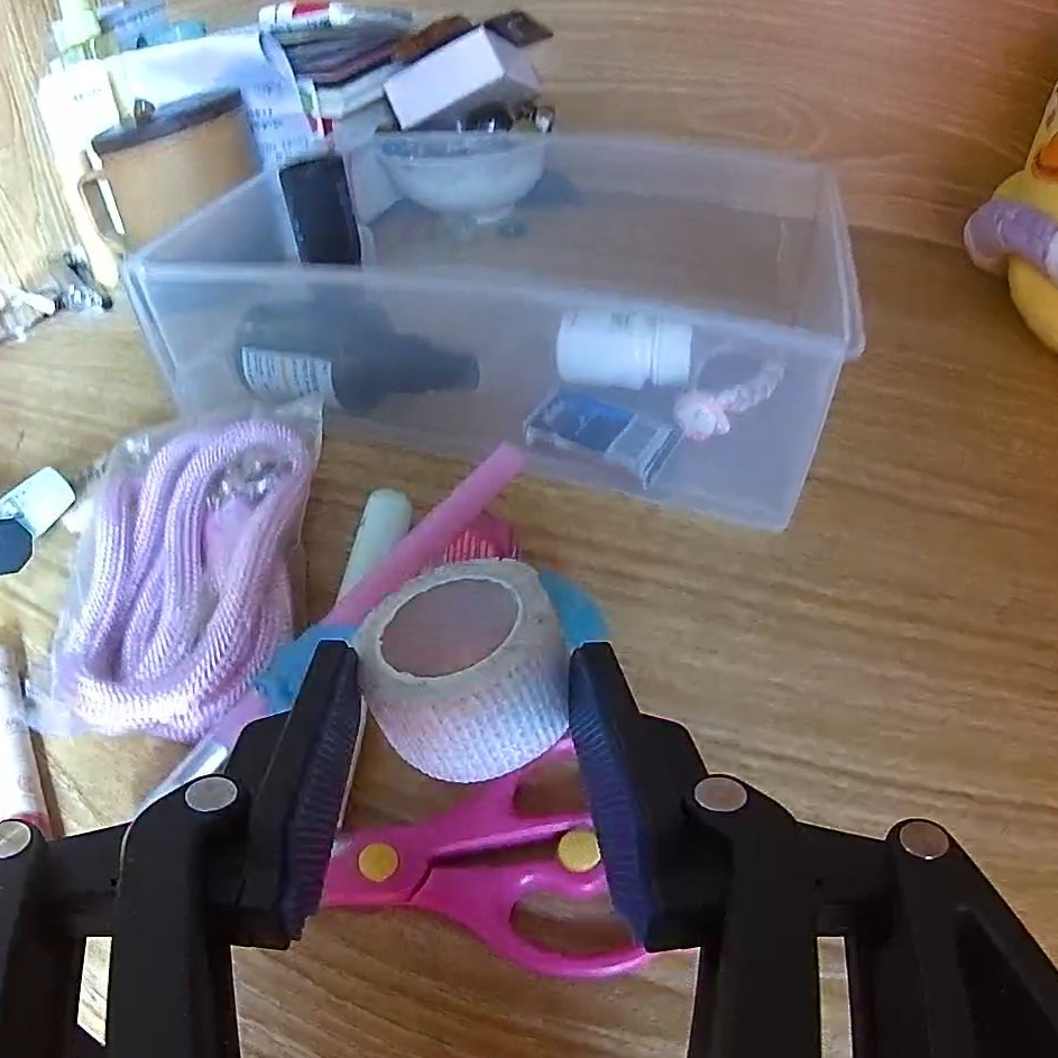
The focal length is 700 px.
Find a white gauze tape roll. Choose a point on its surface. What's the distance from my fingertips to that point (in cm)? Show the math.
Where the fingertips would meet: at (464, 685), depth: about 12.9 cm
White gauze tape roll: at (461, 658), depth: about 12.0 cm
Forward = object depth - fingertip depth = 12.0 - 12.9 = -0.9 cm
Right of the fingertips: about -0.1 cm
Down from the fingertips: about -0.8 cm
Total distance = sqrt(forward^2 + right^2 + down^2) = sqrt((-0.9)^2 + (-0.1)^2 + (-0.8)^2) = 1.2 cm
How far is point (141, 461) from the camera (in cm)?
23.0
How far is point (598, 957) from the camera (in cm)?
12.1
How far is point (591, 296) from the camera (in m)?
0.176
